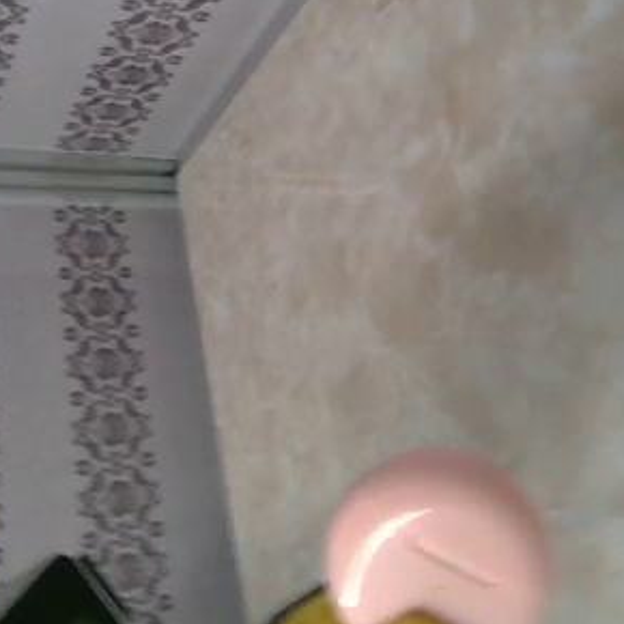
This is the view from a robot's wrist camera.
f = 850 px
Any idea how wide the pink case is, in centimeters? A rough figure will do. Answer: roughly 3 cm
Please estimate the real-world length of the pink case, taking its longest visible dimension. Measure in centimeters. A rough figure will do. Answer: roughly 5 cm
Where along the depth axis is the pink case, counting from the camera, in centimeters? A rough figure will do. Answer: roughly 17 cm
